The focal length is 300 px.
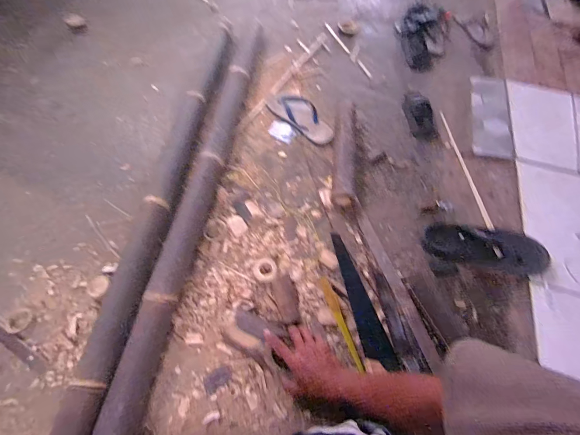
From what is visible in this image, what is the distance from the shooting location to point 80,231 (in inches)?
31.65

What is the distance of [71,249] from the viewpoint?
0.77 m

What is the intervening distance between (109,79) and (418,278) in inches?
49.27

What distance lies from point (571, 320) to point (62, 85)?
169.8 centimetres

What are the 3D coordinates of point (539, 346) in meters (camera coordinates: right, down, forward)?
(0.562, 0.289, 0.677)

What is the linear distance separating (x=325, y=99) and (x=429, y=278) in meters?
0.69

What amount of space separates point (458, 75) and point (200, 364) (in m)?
1.26

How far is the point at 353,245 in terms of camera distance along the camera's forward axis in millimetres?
814

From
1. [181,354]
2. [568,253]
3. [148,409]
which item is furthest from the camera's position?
[568,253]

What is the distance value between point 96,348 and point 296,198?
0.58 metres

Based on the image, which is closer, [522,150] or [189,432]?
[189,432]

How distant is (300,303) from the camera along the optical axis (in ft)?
2.38

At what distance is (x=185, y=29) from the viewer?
4.059 feet

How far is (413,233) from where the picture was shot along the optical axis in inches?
32.79

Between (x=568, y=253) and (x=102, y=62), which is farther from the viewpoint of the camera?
(x=102, y=62)

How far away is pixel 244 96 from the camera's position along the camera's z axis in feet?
3.28

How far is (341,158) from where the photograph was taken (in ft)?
2.88

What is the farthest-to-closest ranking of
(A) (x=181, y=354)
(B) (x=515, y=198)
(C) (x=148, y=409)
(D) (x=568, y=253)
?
(B) (x=515, y=198) → (D) (x=568, y=253) → (A) (x=181, y=354) → (C) (x=148, y=409)

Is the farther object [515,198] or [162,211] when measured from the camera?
[515,198]

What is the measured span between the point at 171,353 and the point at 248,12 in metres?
1.28

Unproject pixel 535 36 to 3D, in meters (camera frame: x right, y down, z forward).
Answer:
(1.028, -0.761, 1.235)

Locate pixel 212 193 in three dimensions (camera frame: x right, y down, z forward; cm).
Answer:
(-21.9, -6.7, 85.3)

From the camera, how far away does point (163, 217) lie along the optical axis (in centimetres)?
75.7
